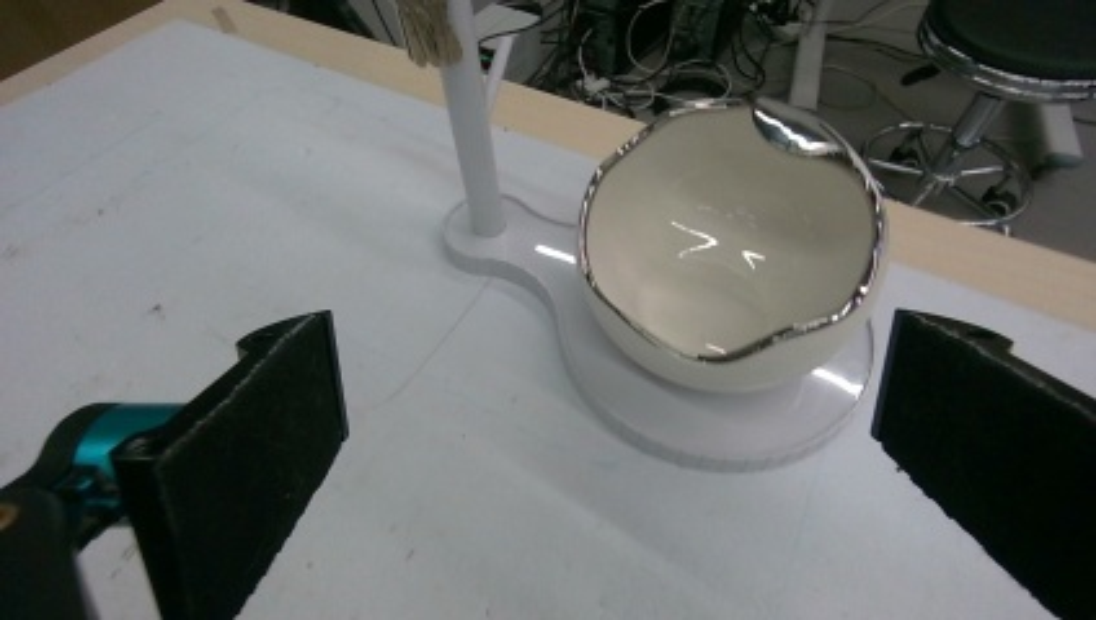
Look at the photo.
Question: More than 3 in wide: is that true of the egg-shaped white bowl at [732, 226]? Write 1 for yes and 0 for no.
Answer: 1

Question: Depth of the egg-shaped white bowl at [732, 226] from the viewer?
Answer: Maybe 30 cm.

